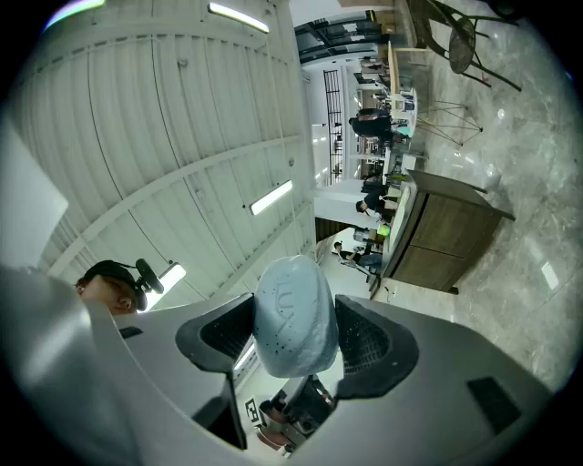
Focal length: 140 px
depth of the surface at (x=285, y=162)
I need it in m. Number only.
2.94

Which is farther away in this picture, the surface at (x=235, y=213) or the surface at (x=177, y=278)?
surface at (x=235, y=213)

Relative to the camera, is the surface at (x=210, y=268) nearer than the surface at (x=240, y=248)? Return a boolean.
true

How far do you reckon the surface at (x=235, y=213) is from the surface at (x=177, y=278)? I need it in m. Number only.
1.26

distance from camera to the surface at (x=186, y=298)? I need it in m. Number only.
1.59

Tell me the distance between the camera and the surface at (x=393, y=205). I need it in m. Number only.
1.01

